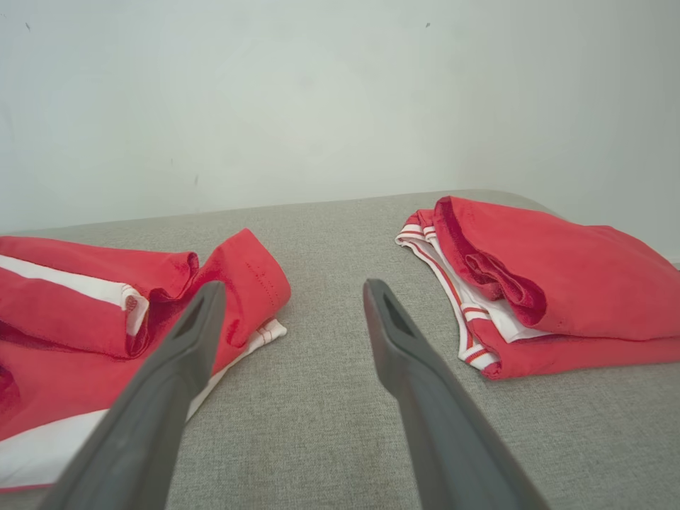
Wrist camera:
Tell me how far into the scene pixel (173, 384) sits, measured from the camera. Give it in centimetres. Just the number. 6.9
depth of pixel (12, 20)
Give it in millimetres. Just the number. 451
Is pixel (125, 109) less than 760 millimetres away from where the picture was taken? Yes
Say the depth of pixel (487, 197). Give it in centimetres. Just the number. 49.7
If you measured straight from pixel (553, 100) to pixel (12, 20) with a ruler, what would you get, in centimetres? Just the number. 84.5
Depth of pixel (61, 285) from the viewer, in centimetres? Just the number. 20.2
